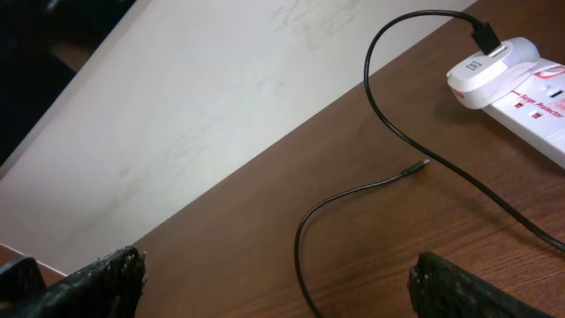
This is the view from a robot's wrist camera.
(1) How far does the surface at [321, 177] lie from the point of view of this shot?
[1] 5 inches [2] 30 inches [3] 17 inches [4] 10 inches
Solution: [3]
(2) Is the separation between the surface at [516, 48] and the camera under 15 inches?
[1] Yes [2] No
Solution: [1]
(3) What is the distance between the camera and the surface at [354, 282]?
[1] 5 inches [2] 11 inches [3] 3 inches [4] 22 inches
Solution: [2]
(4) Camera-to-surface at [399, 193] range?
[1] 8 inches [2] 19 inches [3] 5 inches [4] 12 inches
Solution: [4]
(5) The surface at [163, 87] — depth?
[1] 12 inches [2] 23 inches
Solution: [2]
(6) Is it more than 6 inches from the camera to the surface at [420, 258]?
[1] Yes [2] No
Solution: [2]
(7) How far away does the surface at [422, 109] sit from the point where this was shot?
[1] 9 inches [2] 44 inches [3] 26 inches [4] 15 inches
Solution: [4]
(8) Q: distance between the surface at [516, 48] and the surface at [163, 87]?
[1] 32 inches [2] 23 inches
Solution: [2]
